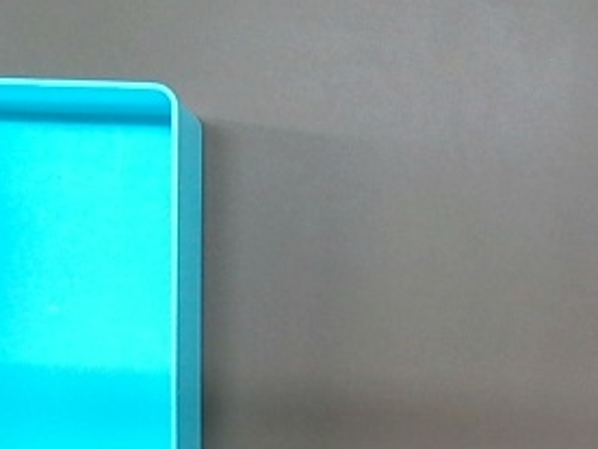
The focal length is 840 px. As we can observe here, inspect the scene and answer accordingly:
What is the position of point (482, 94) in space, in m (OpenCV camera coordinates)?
(0.136, -0.096, 0.618)

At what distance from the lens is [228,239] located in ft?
2.121

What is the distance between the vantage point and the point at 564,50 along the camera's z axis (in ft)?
1.999

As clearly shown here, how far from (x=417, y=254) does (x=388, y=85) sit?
127 mm

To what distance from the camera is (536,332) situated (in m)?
0.619

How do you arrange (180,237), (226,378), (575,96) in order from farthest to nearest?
(226,378), (575,96), (180,237)

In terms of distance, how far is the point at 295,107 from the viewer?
63.6 centimetres

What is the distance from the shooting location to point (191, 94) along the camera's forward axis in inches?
25.42

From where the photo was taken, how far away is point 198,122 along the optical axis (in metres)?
0.634

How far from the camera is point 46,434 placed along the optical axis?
0.668 meters

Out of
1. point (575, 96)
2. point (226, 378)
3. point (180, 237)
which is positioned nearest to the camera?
point (180, 237)

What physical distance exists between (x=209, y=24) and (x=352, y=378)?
0.283 metres

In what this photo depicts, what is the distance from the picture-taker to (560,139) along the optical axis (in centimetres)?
61.2

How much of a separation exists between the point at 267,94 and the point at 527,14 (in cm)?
20.0

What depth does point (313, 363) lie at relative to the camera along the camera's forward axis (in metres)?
0.642

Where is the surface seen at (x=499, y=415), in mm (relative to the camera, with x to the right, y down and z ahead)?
(154, 147, 625)

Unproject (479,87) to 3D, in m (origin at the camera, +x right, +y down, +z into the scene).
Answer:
(0.134, -0.101, 0.618)

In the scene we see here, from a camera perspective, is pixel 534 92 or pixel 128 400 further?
pixel 128 400

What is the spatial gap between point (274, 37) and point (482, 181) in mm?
186

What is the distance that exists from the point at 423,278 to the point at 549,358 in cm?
11.5

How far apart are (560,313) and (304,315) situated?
0.195m

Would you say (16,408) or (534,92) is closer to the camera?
(534,92)
